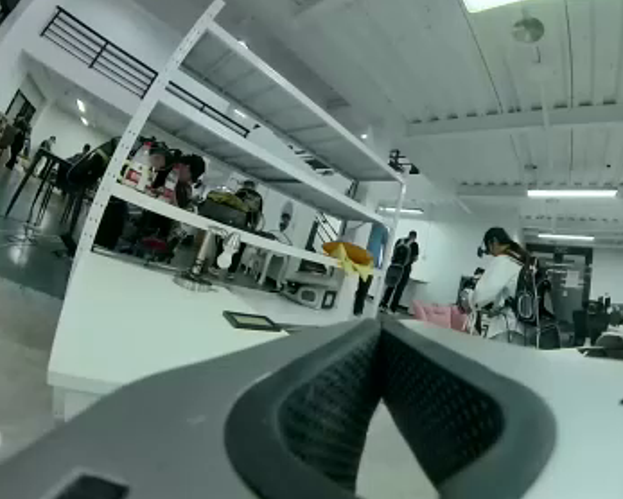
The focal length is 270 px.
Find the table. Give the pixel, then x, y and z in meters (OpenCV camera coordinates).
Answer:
(139, 318), at (-0.377, 0.162, 0.585)

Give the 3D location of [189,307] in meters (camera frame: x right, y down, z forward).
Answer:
(-0.349, 0.173, 0.795)

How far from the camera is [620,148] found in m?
1.566

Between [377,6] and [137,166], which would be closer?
[137,166]

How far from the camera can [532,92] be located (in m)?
1.550

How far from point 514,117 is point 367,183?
5.319 feet

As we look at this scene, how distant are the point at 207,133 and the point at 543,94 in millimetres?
2373

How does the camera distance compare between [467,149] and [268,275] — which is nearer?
[467,149]

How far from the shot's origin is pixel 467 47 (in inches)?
55.97

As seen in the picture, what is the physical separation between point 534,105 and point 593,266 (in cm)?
487.2

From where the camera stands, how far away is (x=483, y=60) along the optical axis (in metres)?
1.469

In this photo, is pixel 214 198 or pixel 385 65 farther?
pixel 385 65

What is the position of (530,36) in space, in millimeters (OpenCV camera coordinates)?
(1125, -1090, 827)

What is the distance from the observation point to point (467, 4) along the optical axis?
2.875 ft

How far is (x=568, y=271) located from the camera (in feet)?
14.503

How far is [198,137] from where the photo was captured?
1.376m

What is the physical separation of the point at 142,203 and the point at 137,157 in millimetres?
226

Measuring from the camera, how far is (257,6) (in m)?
1.529
